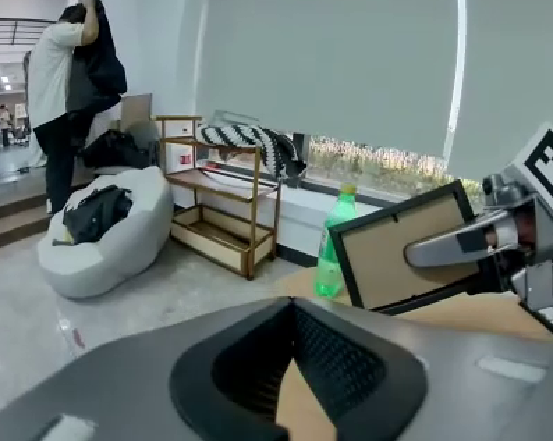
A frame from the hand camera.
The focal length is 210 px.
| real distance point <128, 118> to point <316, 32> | 1.90m |
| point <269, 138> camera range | 0.86m |
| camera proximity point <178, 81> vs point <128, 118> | Point <178, 81> |
